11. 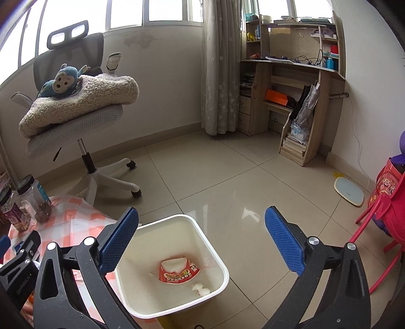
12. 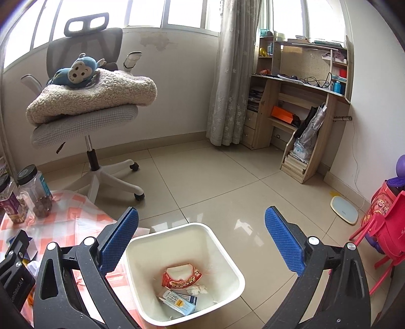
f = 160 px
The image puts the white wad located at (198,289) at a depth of 40 centimeters.
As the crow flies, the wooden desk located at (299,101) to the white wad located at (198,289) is 149 centimeters.
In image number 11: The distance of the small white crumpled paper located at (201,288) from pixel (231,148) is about 102 centimeters.
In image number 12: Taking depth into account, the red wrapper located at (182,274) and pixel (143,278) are 13 centimeters apart.
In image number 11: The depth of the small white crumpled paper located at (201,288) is 39 centimeters.
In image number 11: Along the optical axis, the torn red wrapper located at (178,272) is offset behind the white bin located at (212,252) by 12 centimeters.
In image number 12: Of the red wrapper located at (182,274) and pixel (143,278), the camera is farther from the red wrapper located at (182,274).
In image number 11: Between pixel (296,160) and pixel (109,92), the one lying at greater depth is pixel (296,160).
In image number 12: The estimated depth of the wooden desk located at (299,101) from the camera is 111 centimeters.
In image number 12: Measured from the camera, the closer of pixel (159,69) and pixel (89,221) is pixel (89,221).
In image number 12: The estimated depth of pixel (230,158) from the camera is 129 centimeters.
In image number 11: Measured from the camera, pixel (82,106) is 40 centimeters away.
